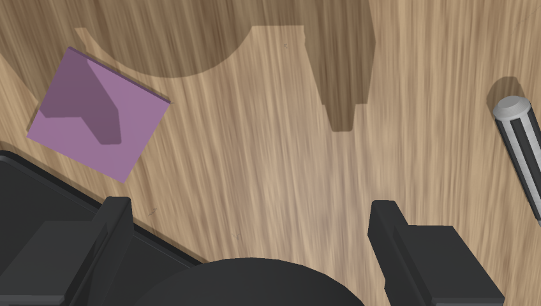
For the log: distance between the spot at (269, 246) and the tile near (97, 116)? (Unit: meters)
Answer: 0.106
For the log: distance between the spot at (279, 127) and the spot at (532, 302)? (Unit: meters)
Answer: 0.190
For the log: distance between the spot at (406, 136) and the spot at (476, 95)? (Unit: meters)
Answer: 0.036
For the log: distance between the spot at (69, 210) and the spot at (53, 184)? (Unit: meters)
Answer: 0.014
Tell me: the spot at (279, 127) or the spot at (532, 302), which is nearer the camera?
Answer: spot at (279, 127)
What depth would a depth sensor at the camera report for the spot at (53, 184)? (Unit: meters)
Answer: 0.202
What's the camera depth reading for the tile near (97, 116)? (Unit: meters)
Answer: 0.193
